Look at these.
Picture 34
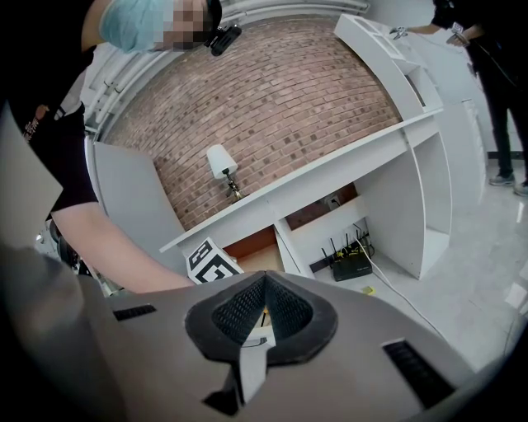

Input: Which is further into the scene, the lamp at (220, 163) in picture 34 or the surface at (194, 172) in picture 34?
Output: the surface at (194, 172) in picture 34
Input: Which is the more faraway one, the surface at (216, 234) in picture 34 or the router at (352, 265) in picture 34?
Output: the router at (352, 265) in picture 34
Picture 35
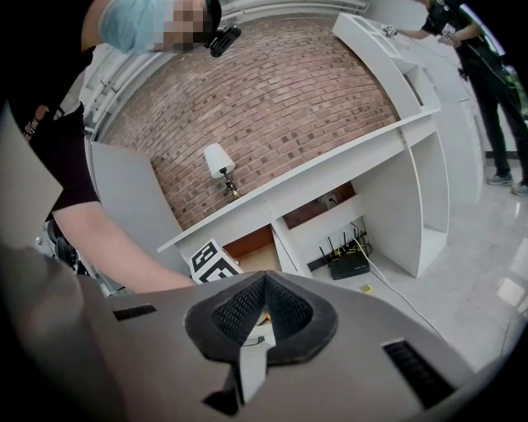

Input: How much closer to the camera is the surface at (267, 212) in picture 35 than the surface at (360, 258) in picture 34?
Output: 37.3 centimeters
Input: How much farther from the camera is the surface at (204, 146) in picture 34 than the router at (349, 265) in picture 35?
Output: 13.5 centimeters
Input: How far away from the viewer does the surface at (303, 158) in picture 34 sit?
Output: 81.3 centimeters
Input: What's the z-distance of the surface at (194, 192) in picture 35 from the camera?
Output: 88.8 centimeters
